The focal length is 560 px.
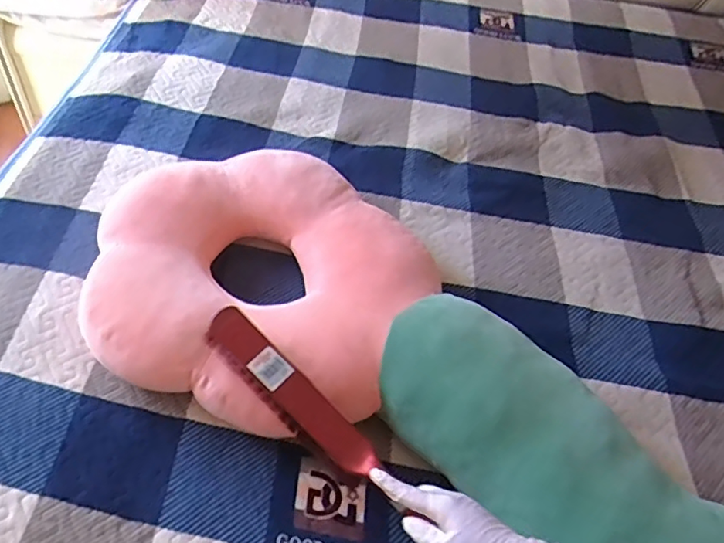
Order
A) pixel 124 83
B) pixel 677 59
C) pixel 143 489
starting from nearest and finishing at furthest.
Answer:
pixel 143 489
pixel 124 83
pixel 677 59

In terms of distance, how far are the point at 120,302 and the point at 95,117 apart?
0.53 m

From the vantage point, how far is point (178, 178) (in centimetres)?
90.0

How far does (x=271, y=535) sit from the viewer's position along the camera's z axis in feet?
2.24

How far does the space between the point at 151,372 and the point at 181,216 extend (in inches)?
10.21

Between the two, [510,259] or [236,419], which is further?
[510,259]

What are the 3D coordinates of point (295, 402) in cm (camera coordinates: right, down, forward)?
(-7.7, 15.0, 64.0)

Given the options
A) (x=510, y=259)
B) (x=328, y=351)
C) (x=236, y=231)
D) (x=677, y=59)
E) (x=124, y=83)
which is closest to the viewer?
(x=328, y=351)

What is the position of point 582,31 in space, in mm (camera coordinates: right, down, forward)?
(558, -614, 1533)

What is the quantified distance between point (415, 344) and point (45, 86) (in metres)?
1.61

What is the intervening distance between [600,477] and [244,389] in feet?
1.46

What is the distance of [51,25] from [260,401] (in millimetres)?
1450

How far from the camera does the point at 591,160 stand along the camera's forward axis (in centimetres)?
129.2

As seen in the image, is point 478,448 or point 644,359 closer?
point 478,448

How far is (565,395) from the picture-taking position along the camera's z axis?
75.1cm

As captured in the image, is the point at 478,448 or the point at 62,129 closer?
the point at 478,448

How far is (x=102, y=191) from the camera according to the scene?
99.6 centimetres

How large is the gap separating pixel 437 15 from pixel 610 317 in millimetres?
966

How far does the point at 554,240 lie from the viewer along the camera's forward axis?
1117mm

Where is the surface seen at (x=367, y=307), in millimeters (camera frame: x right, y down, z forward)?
(6, 52, 804)

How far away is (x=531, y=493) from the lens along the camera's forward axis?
27.57 inches

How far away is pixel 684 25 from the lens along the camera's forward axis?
1616mm

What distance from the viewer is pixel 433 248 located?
1048mm
